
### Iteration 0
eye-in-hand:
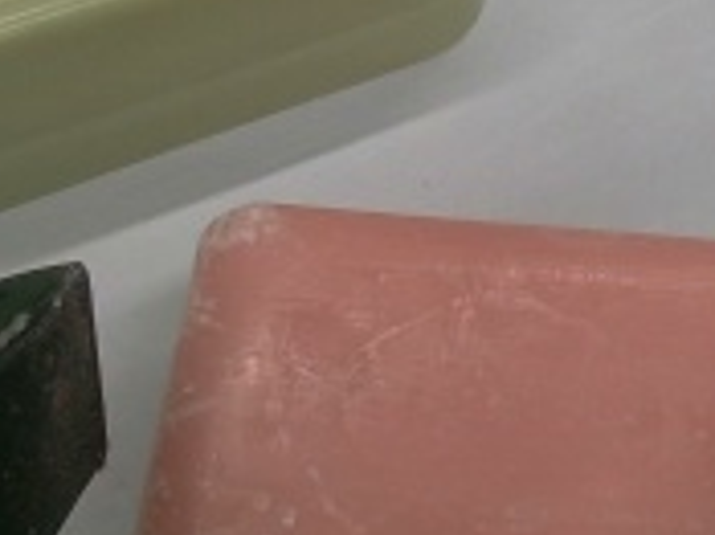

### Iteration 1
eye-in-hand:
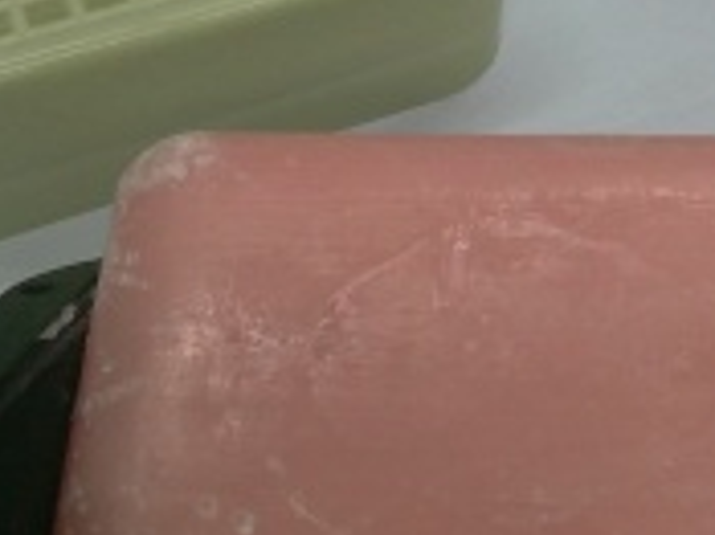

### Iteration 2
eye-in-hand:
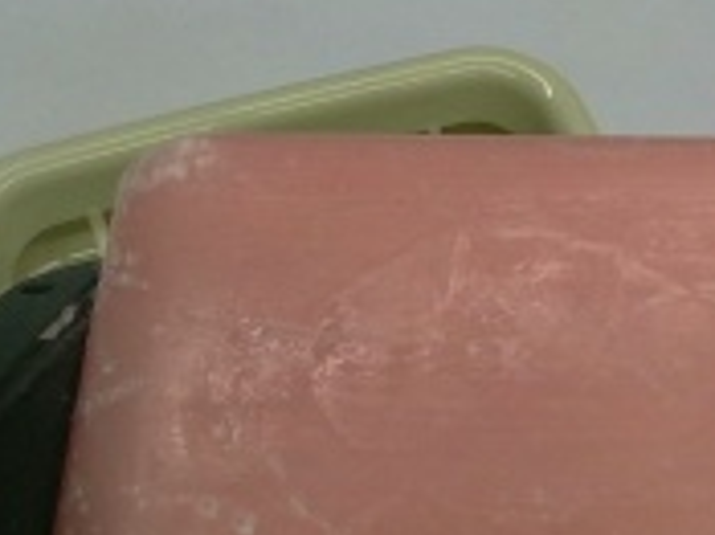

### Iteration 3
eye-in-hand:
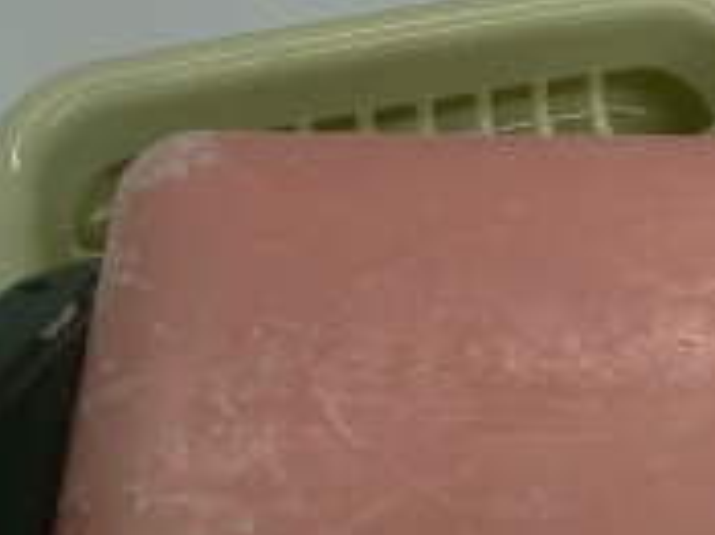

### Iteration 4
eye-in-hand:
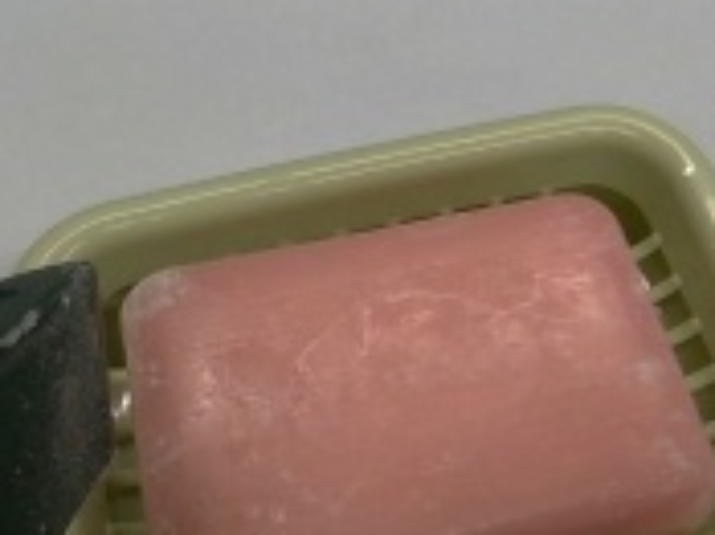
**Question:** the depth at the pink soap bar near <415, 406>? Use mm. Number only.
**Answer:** 120

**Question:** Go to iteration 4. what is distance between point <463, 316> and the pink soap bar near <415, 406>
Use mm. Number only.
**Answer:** 15

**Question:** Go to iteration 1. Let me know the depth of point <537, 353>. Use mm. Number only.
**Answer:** 72

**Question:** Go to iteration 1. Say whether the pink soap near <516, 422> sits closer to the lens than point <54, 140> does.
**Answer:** yes

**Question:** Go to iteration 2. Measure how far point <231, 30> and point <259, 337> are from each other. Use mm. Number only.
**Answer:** 161

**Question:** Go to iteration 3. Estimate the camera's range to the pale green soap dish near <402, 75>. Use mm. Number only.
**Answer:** 137

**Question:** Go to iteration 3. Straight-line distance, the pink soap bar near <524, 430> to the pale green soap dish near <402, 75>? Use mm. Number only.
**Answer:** 80

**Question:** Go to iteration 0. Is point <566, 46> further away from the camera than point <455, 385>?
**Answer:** yes

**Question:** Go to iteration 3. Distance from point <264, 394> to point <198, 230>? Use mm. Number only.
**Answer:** 17

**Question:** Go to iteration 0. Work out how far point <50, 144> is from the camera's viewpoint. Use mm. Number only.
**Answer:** 138

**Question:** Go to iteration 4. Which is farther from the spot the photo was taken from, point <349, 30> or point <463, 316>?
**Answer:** point <349, 30>

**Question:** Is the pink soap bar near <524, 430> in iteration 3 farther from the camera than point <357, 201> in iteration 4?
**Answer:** no

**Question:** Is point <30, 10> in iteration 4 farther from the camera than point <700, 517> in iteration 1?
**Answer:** yes

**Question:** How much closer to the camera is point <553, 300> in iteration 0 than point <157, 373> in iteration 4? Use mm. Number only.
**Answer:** 28

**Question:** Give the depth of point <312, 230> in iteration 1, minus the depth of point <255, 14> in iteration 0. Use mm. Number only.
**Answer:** -56

